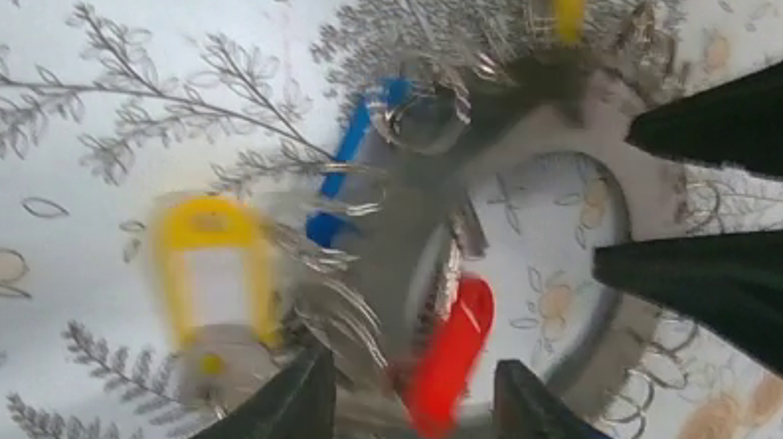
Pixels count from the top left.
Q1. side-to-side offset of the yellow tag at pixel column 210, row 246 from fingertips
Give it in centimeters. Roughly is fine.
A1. left 5cm

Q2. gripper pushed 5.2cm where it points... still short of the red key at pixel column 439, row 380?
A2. no

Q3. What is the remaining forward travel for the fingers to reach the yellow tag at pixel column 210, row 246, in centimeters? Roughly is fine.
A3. 4cm

